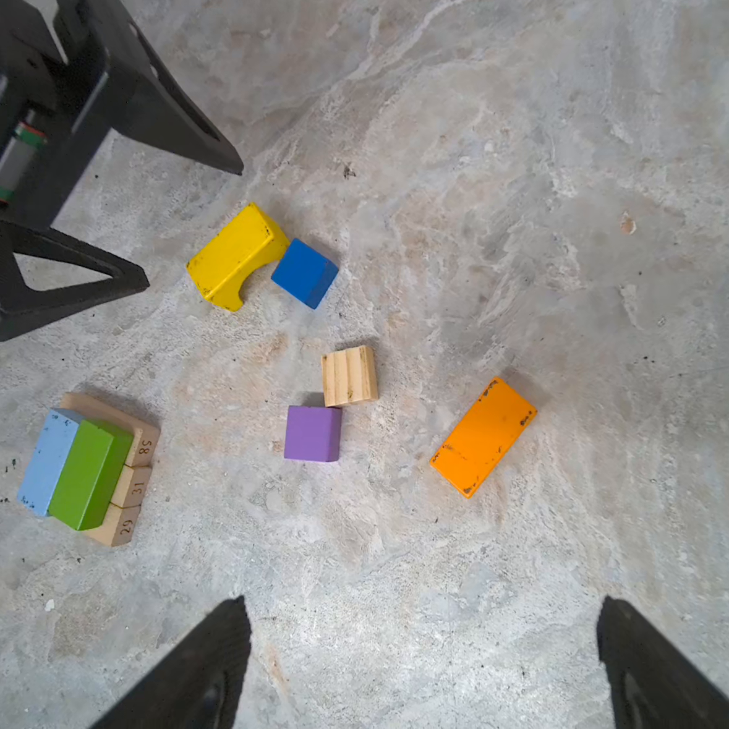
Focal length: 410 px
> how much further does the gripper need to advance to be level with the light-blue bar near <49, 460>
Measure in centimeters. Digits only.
16.3
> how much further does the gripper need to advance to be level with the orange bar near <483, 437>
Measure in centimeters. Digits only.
12.6
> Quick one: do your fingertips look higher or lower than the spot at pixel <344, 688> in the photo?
Higher
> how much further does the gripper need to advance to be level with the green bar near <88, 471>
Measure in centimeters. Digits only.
15.3
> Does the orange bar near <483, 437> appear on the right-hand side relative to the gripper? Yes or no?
Yes
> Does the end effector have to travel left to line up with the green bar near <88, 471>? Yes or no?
Yes
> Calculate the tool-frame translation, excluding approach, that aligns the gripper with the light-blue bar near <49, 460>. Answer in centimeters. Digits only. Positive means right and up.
(-23.8, -7.3)
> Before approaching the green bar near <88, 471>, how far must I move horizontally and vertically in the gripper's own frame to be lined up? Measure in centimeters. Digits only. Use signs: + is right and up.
(-20.6, -7.3)
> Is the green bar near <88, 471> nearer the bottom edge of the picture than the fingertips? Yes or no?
No
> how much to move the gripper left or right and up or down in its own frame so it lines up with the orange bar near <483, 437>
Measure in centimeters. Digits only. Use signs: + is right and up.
(3.6, -3.5)
